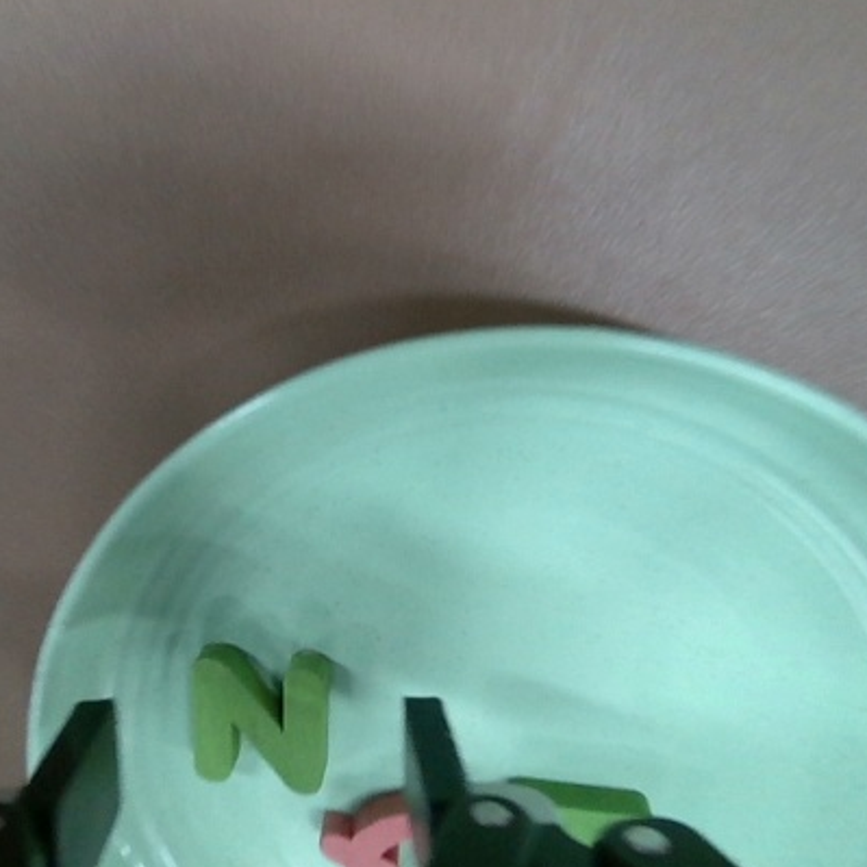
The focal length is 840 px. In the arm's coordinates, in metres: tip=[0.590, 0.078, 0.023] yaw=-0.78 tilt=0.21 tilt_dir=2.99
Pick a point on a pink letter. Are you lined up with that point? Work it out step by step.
Pink letter: at (374, 855)
Spot straight below the gripper: (275, 693)
Gap right in the image: about 0.022 m
Gap up in the image: about -0.040 m
Image right, in the arm's axes = (cos(yaw), sin(yaw)) = (cos(-0.78), sin(-0.78)) = (0.711, -0.703)
Image up, in the arm's axes = (-sin(yaw), cos(yaw)) = (0.703, 0.711)
Move = gap right * image right + gap up * image up = 0.022 * (0.711, -0.703) + (-0.040) * (0.703, 0.711) = (-0.012, -0.044) m
Target = tip + move = (0.590, 0.078) + (-0.012, -0.044) = (0.578, 0.034) m
Distance to move = sqrt((-0.012)^2 + (-0.044)^2) = 0.046 m
Lined up (within 0.02 m)? 0.046 >= 0.02, so no
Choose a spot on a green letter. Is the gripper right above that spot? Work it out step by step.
Green letter: at (259, 718)
Spot straight below the gripper: (275, 693)
Gap right in the image: about -0.004 m
Gap up in the image: about -0.006 m
Image right, in the arm's axes = (cos(yaw), sin(yaw)) = (cos(-0.78), sin(-0.78)) = (0.711, -0.703)
Image up, in the arm's axes = (-sin(yaw), cos(yaw)) = (0.703, 0.711)
Move = gap right * image right + gap up * image up = -0.004 * (0.711, -0.703) + (-0.006) * (0.703, 0.711) = (-0.007, -0.001) m
Target = tip + move = (0.590, 0.078) + (-0.007, -0.001) = (0.583, 0.077) m
Distance to move = sqrt((-0.007)^2 + (-0.001)^2) = 0.007 m
Lined up (within 0.02 m)? 0.007 < 0.02, so yes
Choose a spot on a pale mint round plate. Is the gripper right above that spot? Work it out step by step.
Pale mint round plate: at (657, 561)
Spot straight below the gripper: (275, 693)
Gap right in the image: about 0.077 m
Gap up in the image: about 0.032 m
Image right, in the arm's axes = (cos(yaw), sin(yaw)) = (cos(-0.78), sin(-0.78)) = (0.711, -0.703)
Image up, in the arm's axes = (-sin(yaw), cos(yaw)) = (0.703, 0.711)
Move = gap right * image right + gap up * image up = 0.077 * (0.711, -0.703) + 0.032 * (0.703, 0.711) = (0.077, -0.031) m
Target = tip + move = (0.590, 0.078) + (0.077, -0.031) = (0.667, 0.047) m
Distance to move = sqrt(0.077^2 + (-0.031)^2) = 0.083 m
Lined up (within 0.02 m)? 0.083 >= 0.02, so no
